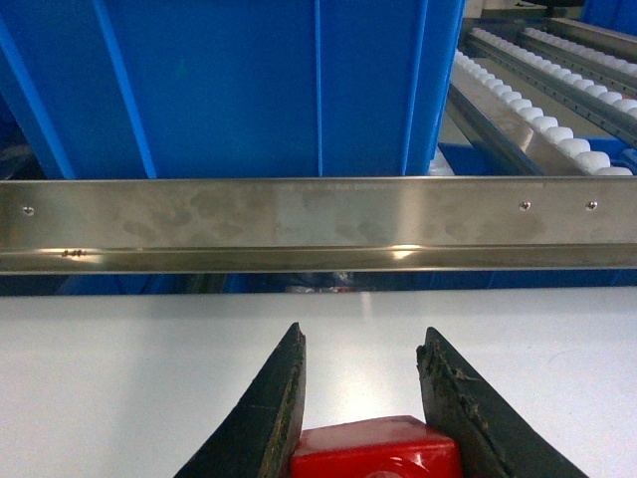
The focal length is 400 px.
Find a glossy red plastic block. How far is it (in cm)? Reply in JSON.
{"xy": [392, 447], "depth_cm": 7.0}
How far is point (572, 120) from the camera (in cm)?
67.4
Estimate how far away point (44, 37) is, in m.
0.254
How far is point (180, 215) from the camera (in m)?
0.323
